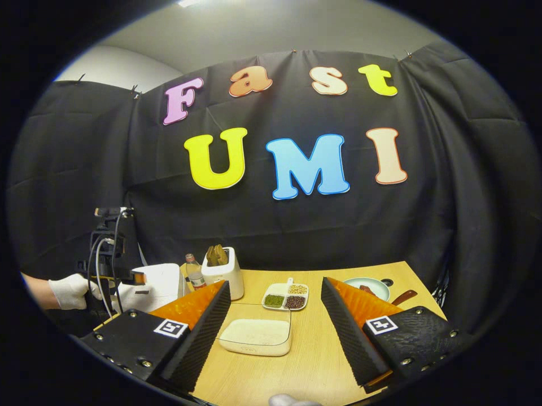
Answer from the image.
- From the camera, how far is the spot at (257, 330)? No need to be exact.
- 40 centimeters
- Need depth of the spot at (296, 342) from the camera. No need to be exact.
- 35 centimeters
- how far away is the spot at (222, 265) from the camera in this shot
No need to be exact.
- 58 centimeters
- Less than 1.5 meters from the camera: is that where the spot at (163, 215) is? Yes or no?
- yes
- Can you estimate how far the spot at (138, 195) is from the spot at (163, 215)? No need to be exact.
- 23 centimeters
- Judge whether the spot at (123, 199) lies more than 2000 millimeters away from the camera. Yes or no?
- no
